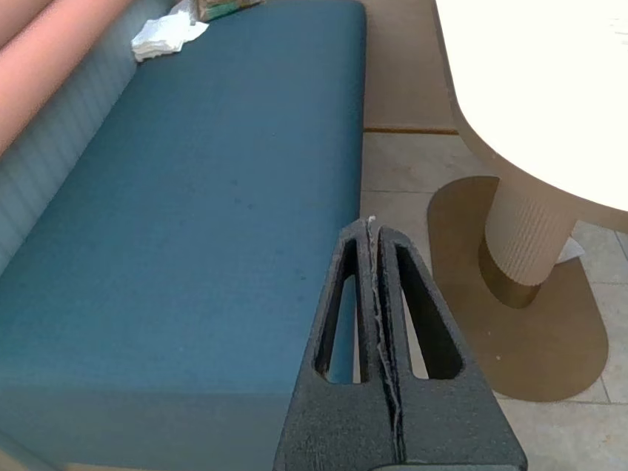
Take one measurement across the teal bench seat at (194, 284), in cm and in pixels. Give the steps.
Real span ≈ 113.8 cm
Opposite edges: (75, 463), (365, 29)
Apparent span = √((365 − 75)² + (463 − 29)²) = 522 px
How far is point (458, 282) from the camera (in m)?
1.26
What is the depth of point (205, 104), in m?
0.97
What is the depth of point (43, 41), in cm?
69.0
